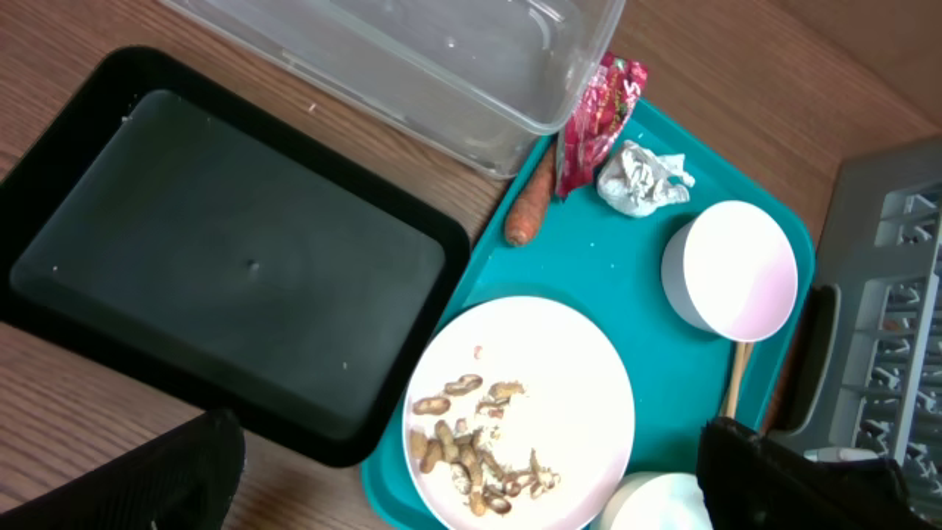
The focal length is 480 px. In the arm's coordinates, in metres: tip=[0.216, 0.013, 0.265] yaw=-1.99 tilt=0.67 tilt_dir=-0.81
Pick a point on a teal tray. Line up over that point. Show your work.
Teal tray: at (586, 265)
Where the gripper would land: (362, 365)
Offset right in the image ≈ 0.186 m
Offset up in the image ≈ 0.084 m
Image right, in the arm's axes = (cos(yaw), sin(yaw)) = (cos(-1.99), sin(-1.99)) = (-0.407, -0.913)
Image up, in the arm's axes = (-sin(yaw), cos(yaw)) = (0.913, -0.407)
Move = offset right × image right + offset up × image up = 0.186 × (-0.407, -0.913) + 0.084 × (0.913, -0.407) = (0.001, -0.204) m
Target = tip + move = (0.216, 0.013) + (0.001, -0.204) = (0.217, -0.191) m
Distance to move = √(0.001² + (-0.204)²) = 0.204 m
Lined up to begin with (within 0.02 m)? 0.204 ≥ 0.02, so no
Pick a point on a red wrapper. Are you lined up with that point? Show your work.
Red wrapper: at (593, 127)
Where the gripper would land: (362, 365)
Offset right in the image ≈ 0.182 m
Offset up in the image ≈ 0.199 m
Image right, in the arm's axes = (cos(yaw), sin(yaw)) = (cos(-1.99), sin(-1.99)) = (-0.407, -0.913)
Image up, in the arm's axes = (-sin(yaw), cos(yaw)) = (0.913, -0.407)
Move = offset right × image right + offset up × image up = 0.182 × (-0.407, -0.913) + 0.199 × (0.913, -0.407) = (0.108, -0.247) m
Target = tip + move = (0.216, 0.013) + (0.108, -0.247) = (0.324, -0.234) m
Distance to move = √(0.108² + (-0.247)²) = 0.270 m
Lined up (within 0.02 m)? 0.270 ≥ 0.02, so no
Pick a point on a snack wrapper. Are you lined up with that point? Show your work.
Snack wrapper: at (639, 190)
Where the gripper would land: (362, 365)
Offset right in the image ≈ 0.210 m
Offset up in the image ≈ 0.140 m
Image right, in the arm's axes = (cos(yaw), sin(yaw)) = (cos(-1.99), sin(-1.99)) = (-0.407, -0.913)
Image up, in the arm's axes = (-sin(yaw), cos(yaw)) = (0.913, -0.407)
Move = offset right × image right + offset up × image up = 0.210 × (-0.407, -0.913) + 0.140 × (0.913, -0.407) = (0.042, -0.249) m
Target = tip + move = (0.216, 0.013) + (0.042, -0.249) = (0.258, -0.236) m
Distance to move = √(0.042² + (-0.249)²) = 0.253 m
Lined up (within 0.02 m)? 0.253 ≥ 0.02, so no
